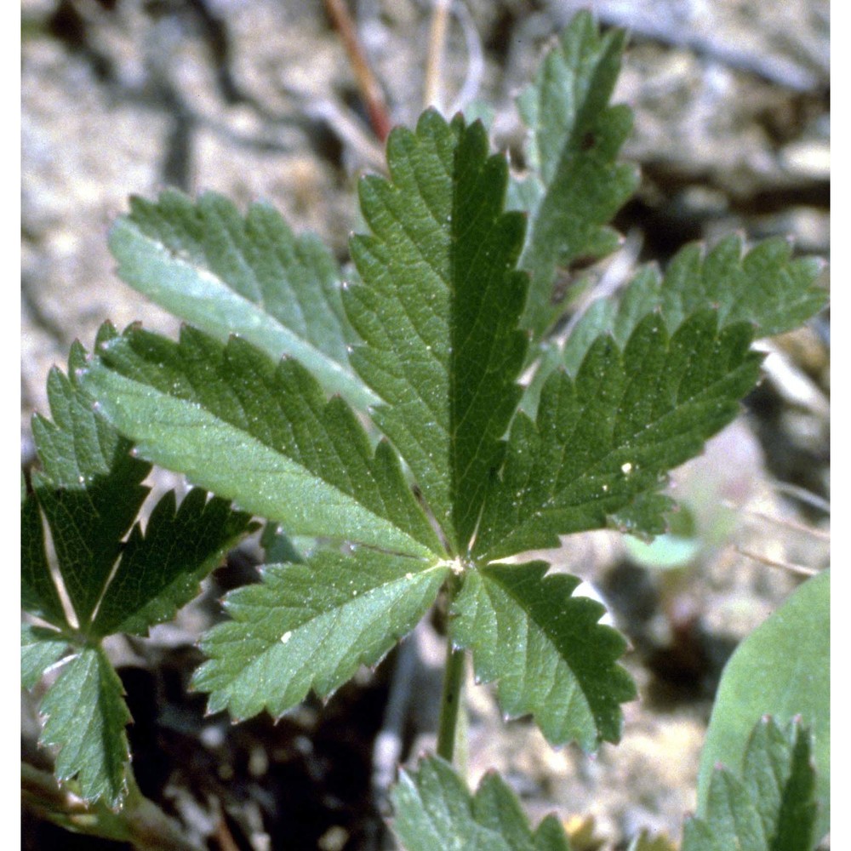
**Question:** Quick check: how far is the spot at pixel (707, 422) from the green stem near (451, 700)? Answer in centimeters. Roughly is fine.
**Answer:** 3 centimeters.

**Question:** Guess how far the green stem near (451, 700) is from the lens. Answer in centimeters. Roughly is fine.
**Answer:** 13 centimeters.

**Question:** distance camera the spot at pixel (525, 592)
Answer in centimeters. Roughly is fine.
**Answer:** 12 centimeters.

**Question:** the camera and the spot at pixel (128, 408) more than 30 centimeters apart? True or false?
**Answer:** False.

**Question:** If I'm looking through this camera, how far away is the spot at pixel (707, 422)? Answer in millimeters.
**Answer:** 113 millimeters.

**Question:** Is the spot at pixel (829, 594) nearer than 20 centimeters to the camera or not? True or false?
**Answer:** True.

